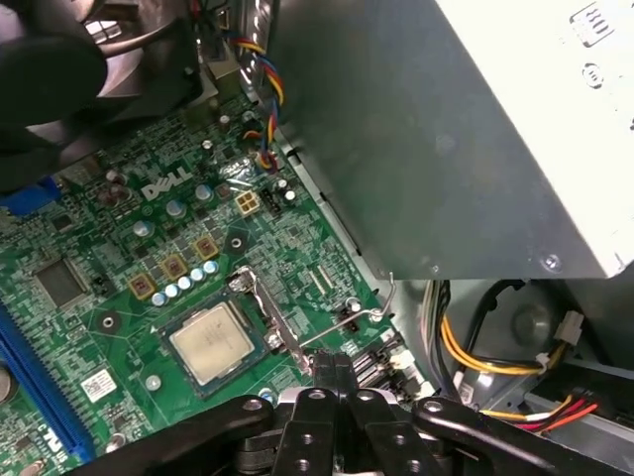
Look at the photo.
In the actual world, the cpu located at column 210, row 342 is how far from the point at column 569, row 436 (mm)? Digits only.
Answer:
209
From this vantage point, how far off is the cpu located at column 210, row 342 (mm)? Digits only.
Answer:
198
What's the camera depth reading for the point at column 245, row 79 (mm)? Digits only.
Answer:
231
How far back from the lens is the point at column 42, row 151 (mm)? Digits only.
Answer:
145
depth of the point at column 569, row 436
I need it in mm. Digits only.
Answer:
222
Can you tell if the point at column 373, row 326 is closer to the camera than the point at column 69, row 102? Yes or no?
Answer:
no
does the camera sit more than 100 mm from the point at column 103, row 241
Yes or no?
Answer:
yes
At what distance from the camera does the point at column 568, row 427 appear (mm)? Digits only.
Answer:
217
